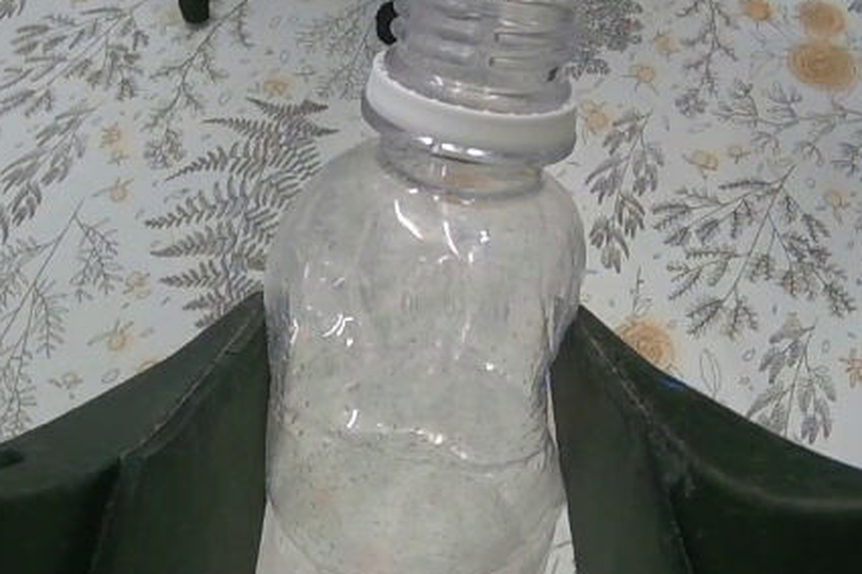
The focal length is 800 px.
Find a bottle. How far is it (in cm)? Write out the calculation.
Pixel: (426, 262)
Opposite edges: (269, 325), (558, 344)
Span in pixels = sqrt((558 - 269)^2 + (344 - 325)^2) = 290 px
Real span: about 4.7 cm
Distance = focal length * real span / span in pixels = 800 * 4.7 / 290 = 13.0 cm
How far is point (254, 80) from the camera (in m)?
0.471
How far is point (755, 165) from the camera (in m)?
0.427
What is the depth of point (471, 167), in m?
0.115
